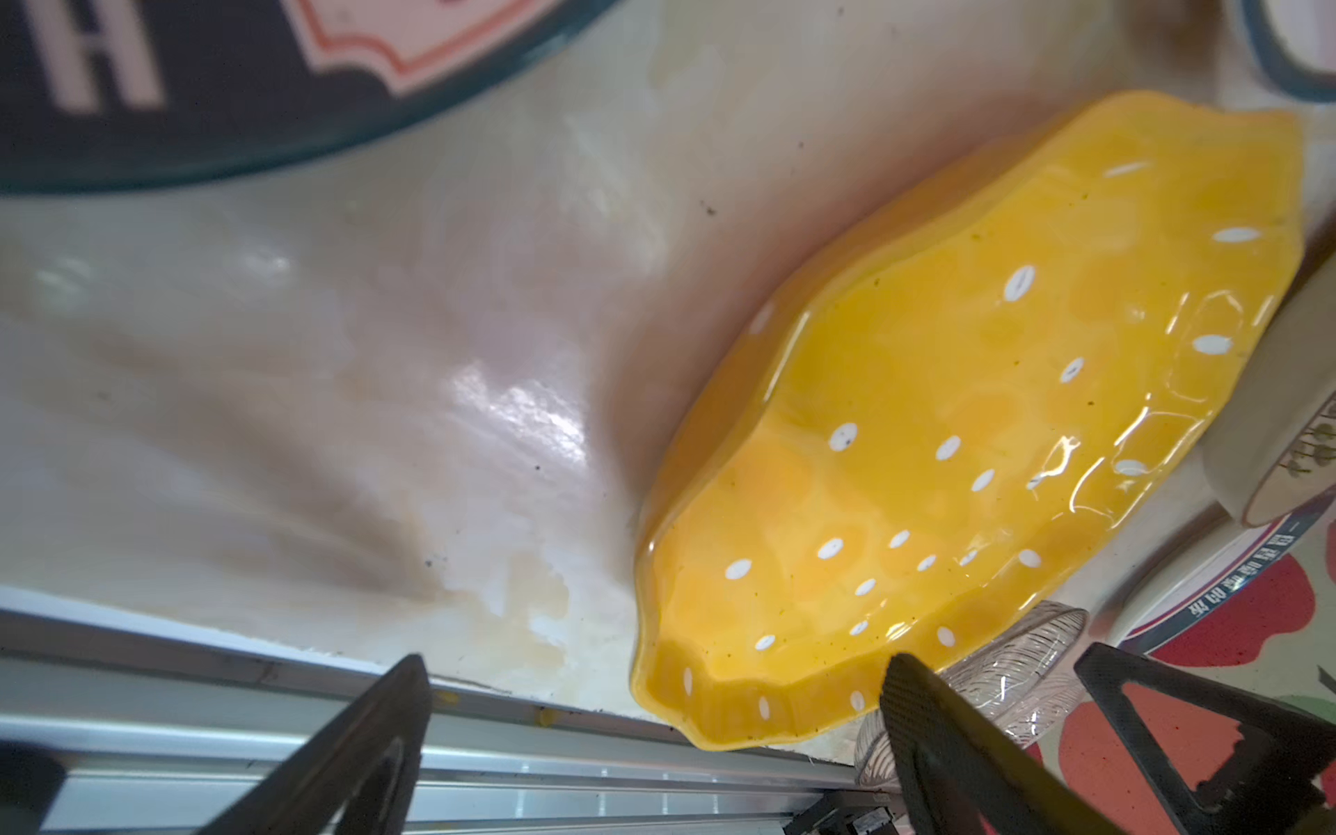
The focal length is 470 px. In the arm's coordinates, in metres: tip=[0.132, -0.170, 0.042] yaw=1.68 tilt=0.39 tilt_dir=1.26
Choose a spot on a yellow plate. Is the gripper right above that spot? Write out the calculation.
Yellow plate: pixel (943, 412)
Where the gripper would land: (638, 632)
Error right in the image ≈ 0.089 m
Error up in the image ≈ 0.024 m
Image right, in the arm's axes = (cos(yaw), sin(yaw)) = (cos(1.68), sin(1.68)) = (-0.109, 0.994)
Image up, in the arm's axes = (-sin(yaw), cos(yaw)) = (-0.994, -0.109)
Move = error right × image right + error up × image up = 0.089 × (-0.109, 0.994) + 0.024 × (-0.994, -0.109) = (-0.034, 0.086) m
Goal = tip + move = (0.132, -0.170) + (-0.034, 0.086) = (0.098, -0.084) m
Length of the move = √((-0.034)² + 0.086²) = 0.092 m
Lined up (within 0.02 m)? 0.092 ≥ 0.02, so no
